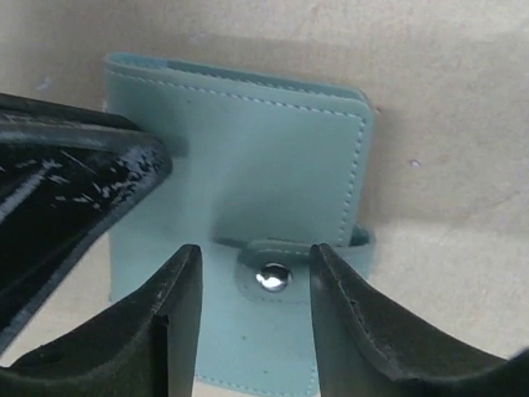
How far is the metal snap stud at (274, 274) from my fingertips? 1.1 centimeters
